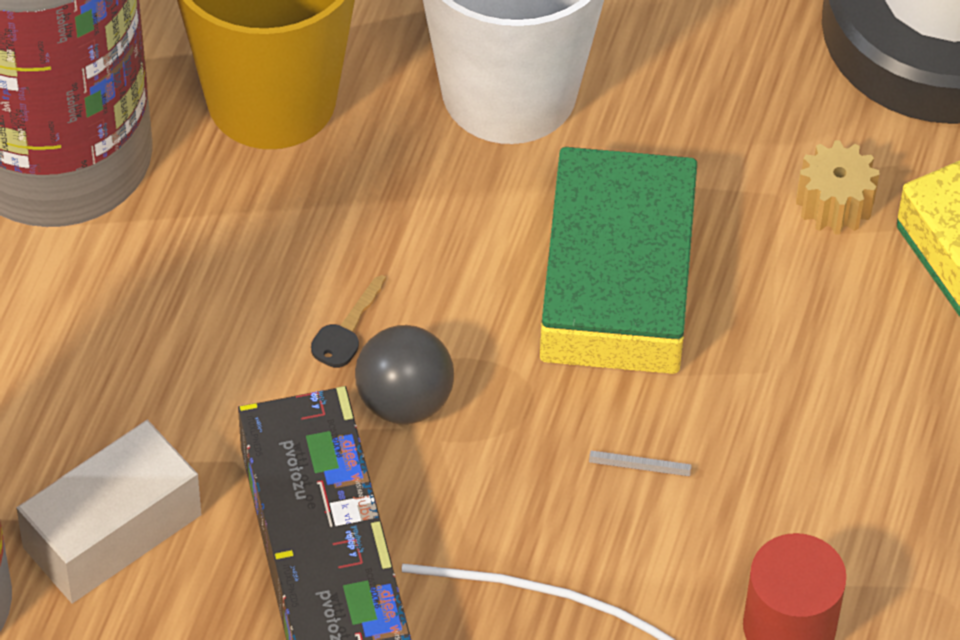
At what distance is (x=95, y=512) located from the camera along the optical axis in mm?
1558

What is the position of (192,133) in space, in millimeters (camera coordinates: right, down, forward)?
(-131, -85, 1712)

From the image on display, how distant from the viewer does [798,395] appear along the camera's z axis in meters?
1.638

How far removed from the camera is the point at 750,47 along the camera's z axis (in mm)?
1744

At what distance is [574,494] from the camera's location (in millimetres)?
1609

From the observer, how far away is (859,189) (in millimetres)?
1672

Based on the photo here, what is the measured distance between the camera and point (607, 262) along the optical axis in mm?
1634

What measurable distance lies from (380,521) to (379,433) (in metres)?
0.074

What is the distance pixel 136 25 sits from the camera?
1.617m

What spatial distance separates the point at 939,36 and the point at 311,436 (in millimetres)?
353

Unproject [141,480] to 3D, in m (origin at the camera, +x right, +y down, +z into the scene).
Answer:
(-0.141, 0.067, 1.567)

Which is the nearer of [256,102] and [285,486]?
[285,486]

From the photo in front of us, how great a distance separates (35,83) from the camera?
1.593 m

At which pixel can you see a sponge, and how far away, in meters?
[619, 260], 1.635 meters

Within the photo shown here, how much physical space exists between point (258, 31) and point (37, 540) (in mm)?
240

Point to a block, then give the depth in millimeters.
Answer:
(109,511), 1559 millimeters

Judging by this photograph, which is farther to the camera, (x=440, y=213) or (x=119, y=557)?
(x=440, y=213)

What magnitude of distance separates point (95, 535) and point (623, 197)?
0.283m
